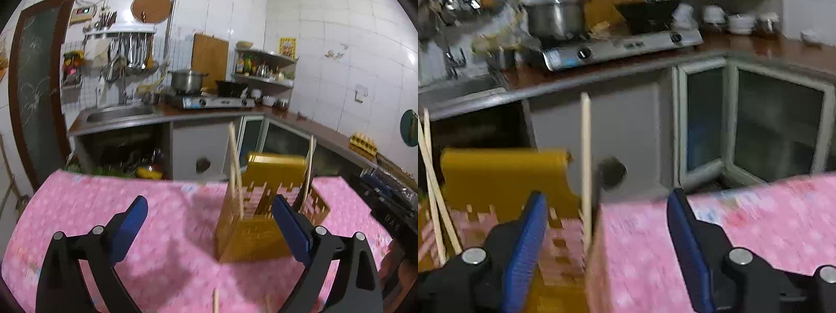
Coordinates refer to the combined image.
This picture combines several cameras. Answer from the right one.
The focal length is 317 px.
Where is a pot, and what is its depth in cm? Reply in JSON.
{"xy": [555, 15], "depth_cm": 116.8}
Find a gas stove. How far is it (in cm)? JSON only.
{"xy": [619, 46], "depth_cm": 116.7}
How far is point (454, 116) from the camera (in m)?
0.973
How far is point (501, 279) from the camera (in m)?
0.070
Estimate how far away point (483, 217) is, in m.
0.237
